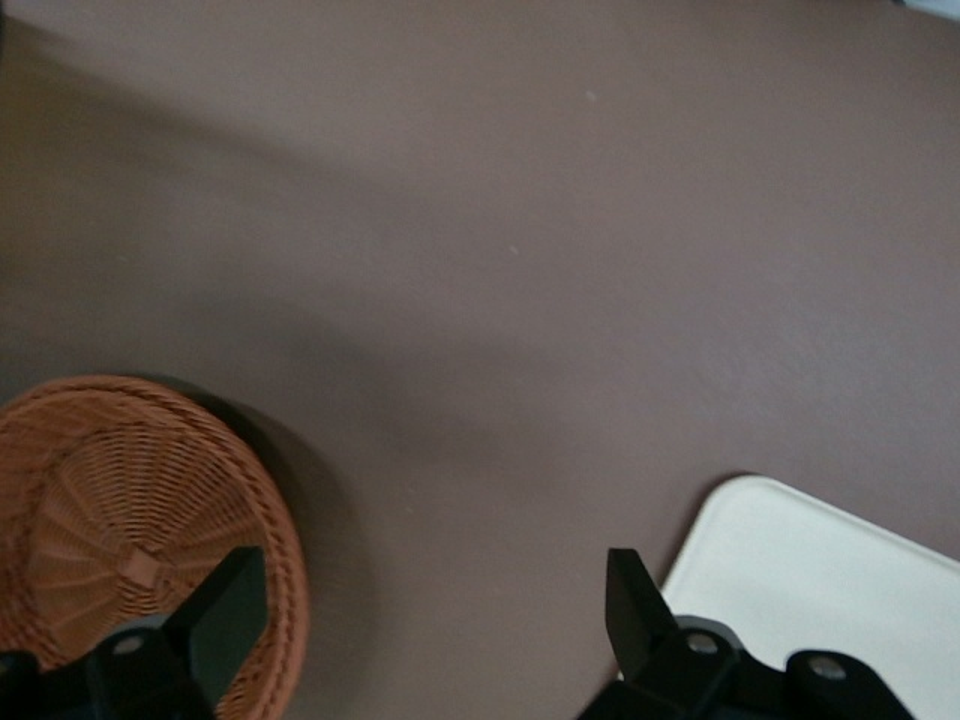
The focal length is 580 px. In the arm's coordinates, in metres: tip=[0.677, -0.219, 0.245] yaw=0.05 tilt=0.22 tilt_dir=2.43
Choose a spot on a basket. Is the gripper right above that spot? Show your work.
Basket: pixel (131, 491)
Where the gripper would land: (520, 438)
Gap right in the picture: about -0.291 m
Gap up in the picture: about -0.042 m
Picture right, in the arm's axes = (cos(yaw), sin(yaw)) = (cos(0.05), sin(0.05)) = (0.999, 0.050)
Picture up, in the arm's axes = (-sin(yaw), cos(yaw)) = (-0.050, 0.999)
Move = gap right * picture right + gap up * picture up = -0.291 * (0.999, 0.050) + (-0.042) * (-0.050, 0.999) = (-0.289, -0.057) m
Goal = tip + move = (0.677, -0.219) + (-0.289, -0.057) = (0.388, -0.276) m
Distance to move = sqrt((-0.289)^2 + (-0.057)^2) = 0.295 m
Lined up (within 0.02 m)? 0.295 >= 0.02, so no
